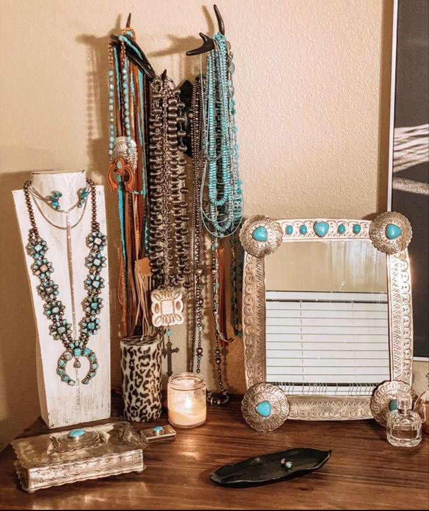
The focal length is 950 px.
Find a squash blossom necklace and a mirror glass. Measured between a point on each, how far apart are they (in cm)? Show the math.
Squash blossom necklace: pixel (53, 292), depth ≈ 149.4 cm
Mirror glass: pixel (327, 317), depth ≈ 152.6 cm
Offset across the image ≈ 43.4 cm
Depth offset = 152.6 − 149.4 = 3.2 cm
Distance = √(offset across the image² + depth offset²) = √(43.4² + 3.2²) = 43.5 cm
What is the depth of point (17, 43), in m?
1.616
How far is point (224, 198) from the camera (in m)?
1.555
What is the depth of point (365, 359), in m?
1.521
